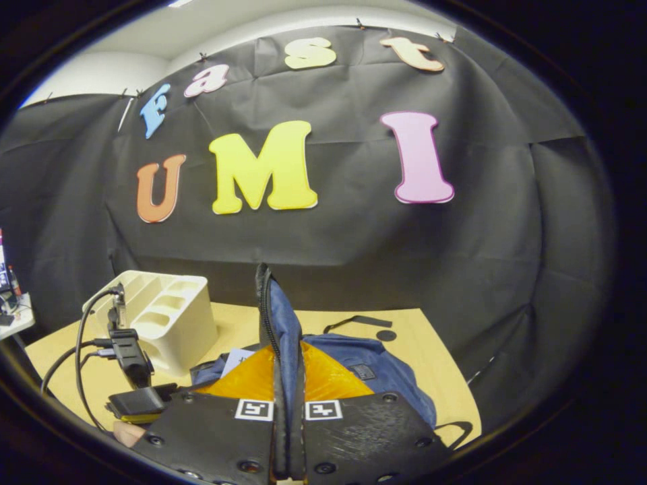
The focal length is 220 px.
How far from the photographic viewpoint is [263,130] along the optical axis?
59.8 cm

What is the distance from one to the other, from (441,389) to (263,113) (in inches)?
37.65

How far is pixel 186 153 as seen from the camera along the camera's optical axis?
661mm

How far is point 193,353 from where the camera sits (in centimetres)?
34.9

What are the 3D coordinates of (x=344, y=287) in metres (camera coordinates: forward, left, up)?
(0.617, -0.061, -0.142)

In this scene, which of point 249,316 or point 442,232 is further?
point 249,316

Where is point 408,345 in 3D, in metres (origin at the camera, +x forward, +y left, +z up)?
(0.456, -0.220, -0.273)

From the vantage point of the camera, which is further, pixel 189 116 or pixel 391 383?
pixel 189 116

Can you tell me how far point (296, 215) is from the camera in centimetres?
60.0

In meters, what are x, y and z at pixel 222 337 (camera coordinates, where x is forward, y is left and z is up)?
(0.489, 0.259, -0.282)

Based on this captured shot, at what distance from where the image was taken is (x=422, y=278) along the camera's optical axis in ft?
1.909

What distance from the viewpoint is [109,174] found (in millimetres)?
706

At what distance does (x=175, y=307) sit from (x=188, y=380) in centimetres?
18.8

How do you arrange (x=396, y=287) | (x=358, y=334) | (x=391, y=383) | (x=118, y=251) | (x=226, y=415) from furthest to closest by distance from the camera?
(x=118, y=251), (x=396, y=287), (x=358, y=334), (x=391, y=383), (x=226, y=415)

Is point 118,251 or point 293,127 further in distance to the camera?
point 118,251

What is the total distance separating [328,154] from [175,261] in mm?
673

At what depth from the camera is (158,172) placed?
69.0 cm

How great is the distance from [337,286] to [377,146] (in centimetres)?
45.4

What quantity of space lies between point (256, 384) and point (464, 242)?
620 mm

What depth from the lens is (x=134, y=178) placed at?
2.361 ft

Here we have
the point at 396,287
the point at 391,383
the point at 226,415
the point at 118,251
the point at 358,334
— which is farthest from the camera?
the point at 118,251

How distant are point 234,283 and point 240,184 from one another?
360 millimetres

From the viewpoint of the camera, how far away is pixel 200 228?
658 millimetres
